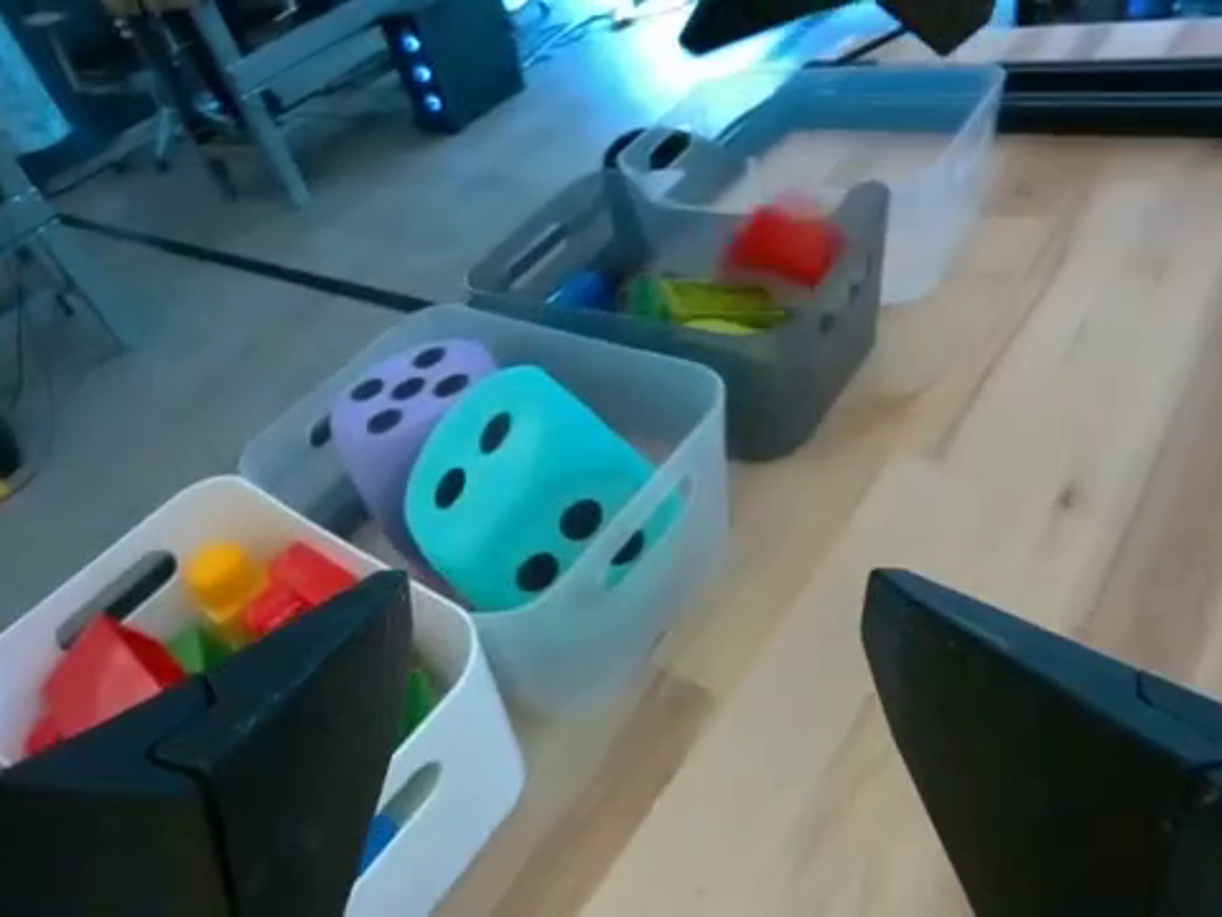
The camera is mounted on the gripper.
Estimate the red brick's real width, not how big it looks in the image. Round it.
0.04 meters
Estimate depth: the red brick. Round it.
0.41 meters
